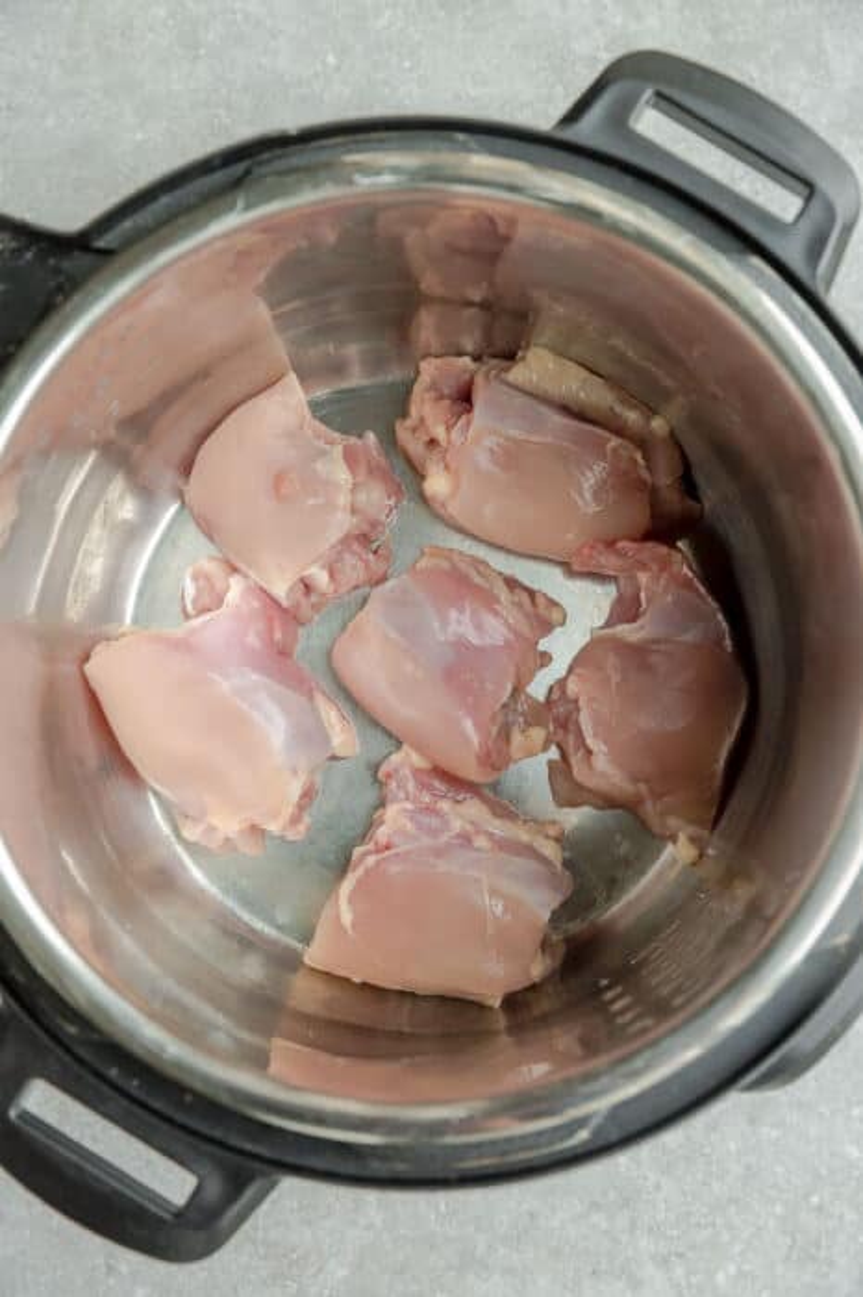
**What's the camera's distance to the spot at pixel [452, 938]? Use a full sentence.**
The distance between the lens and the spot at pixel [452, 938] is 66.1 cm.

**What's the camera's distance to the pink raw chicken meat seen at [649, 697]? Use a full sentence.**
The distance between the lens and the pink raw chicken meat seen at [649, 697] is 68.0 cm.

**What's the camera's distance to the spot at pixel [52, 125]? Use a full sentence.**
The distance between the lens and the spot at pixel [52, 125] is 72.9 cm.

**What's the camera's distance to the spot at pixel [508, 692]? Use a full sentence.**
The distance between the lens and the spot at pixel [508, 692] is 68.9 cm.

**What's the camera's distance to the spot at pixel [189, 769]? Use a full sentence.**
The distance between the lens and the spot at pixel [189, 769] is 67.4 cm.

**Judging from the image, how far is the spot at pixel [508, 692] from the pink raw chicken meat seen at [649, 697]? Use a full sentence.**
The vector from the spot at pixel [508, 692] to the pink raw chicken meat seen at [649, 697] has a length of 4.8 cm.

